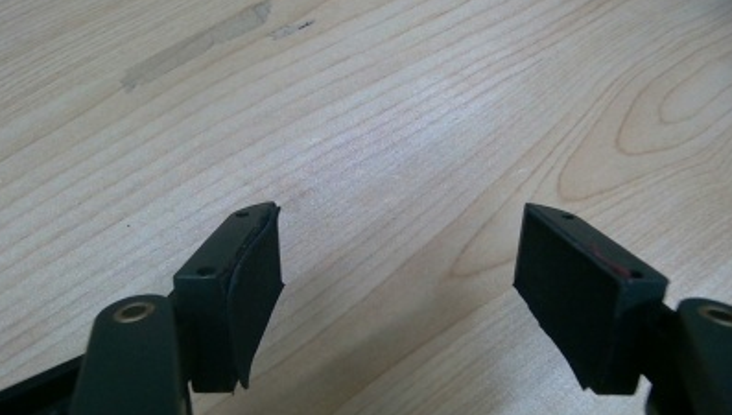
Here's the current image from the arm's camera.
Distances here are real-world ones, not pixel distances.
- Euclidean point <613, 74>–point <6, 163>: 214 mm
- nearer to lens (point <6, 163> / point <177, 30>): point <6, 163>
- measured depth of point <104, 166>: 131 mm
